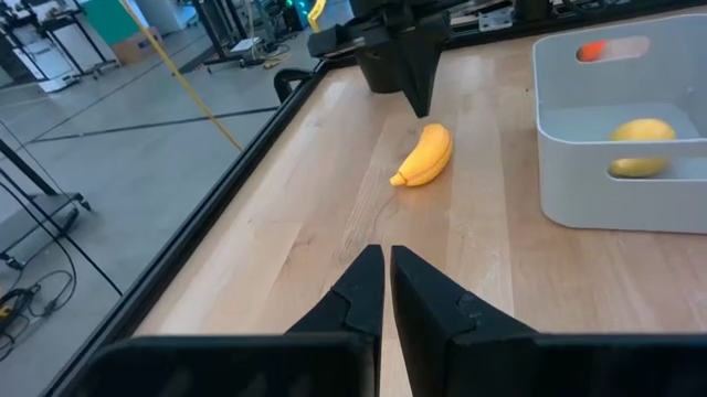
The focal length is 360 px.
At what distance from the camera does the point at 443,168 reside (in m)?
0.36

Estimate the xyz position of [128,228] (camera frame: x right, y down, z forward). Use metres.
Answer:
(-1.252, 0.148, 1.952)

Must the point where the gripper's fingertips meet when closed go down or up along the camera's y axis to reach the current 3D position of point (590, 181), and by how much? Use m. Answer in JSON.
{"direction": "up", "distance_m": 0.033}

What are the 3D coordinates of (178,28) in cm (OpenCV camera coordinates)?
(-270.7, -264.9, 539.3)

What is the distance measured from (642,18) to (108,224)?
2.43m

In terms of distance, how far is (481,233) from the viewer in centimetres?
29.1

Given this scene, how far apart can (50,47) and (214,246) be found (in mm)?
6204

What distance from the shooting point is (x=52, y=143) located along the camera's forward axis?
3.51m

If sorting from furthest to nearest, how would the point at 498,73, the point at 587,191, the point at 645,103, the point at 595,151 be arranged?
the point at 498,73, the point at 645,103, the point at 587,191, the point at 595,151

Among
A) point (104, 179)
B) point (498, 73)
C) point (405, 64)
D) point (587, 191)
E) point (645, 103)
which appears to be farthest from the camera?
point (104, 179)

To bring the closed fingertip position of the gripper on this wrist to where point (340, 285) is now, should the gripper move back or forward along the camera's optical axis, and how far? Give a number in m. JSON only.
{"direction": "back", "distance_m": 0.032}

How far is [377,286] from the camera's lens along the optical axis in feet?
0.25

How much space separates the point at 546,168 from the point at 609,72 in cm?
17.4

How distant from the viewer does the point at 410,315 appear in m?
0.08

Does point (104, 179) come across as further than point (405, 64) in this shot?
Yes

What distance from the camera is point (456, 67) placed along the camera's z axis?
547 mm

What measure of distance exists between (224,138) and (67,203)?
102.5cm

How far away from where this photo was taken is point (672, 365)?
36 mm

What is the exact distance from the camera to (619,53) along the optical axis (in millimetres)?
347

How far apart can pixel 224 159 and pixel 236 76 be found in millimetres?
1728

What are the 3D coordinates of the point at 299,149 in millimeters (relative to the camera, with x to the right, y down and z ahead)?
(-75, -70, 477)

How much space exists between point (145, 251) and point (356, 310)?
199.1cm

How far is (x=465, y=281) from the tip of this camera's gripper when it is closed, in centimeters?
17.0

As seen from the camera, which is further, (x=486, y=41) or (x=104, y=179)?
(x=104, y=179)

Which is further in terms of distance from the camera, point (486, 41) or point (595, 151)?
point (486, 41)

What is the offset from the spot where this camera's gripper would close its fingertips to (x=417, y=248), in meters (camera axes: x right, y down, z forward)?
(0.040, 0.020, 0.187)

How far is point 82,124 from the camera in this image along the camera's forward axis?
12.323ft
